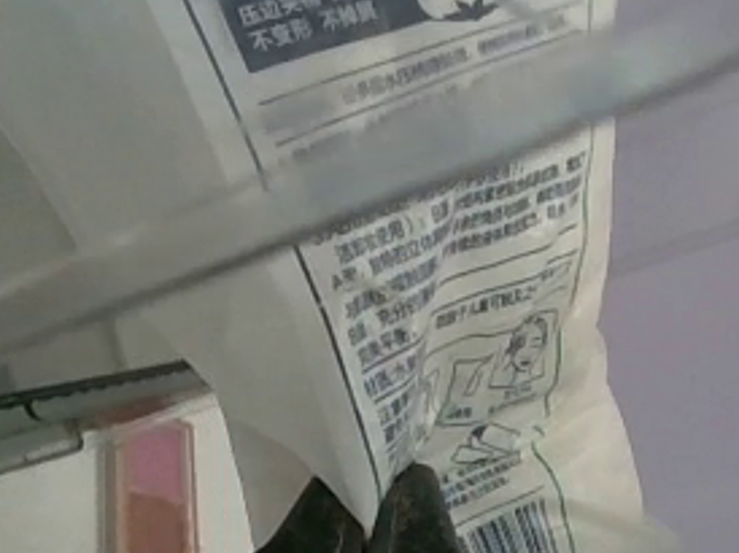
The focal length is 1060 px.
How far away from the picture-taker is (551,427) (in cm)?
16.3

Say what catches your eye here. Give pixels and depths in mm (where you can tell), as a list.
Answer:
- clear acrylic box [656, 44]
- pink palette [152, 530]: 423 mm
- sachet packet [470, 381]: 145 mm

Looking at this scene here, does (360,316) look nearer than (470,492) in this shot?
Yes

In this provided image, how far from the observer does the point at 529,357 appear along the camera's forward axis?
15.1 cm

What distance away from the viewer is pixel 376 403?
0.396ft

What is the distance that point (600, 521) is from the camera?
6.63 inches

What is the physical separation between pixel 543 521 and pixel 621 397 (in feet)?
1.80

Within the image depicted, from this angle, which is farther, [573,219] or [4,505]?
[4,505]

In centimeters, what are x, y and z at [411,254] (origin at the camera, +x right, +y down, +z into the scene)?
(0.5, -0.2, 12.0)

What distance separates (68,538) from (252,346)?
0.30m

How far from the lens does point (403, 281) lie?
12.0cm

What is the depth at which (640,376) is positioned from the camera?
69.0cm

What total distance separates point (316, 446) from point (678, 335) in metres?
0.60

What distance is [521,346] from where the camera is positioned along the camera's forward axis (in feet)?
0.49

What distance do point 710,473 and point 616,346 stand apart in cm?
10.4

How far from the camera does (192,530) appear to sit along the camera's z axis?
44.4 centimetres

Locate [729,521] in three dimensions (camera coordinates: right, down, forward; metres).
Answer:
(0.226, 0.154, 0.643)
